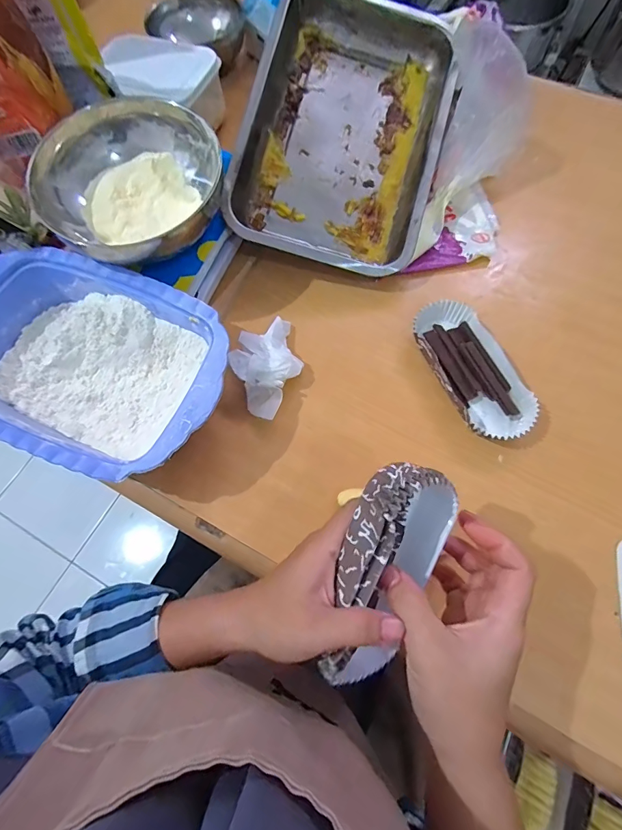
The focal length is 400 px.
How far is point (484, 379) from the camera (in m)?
0.373
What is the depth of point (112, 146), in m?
0.345
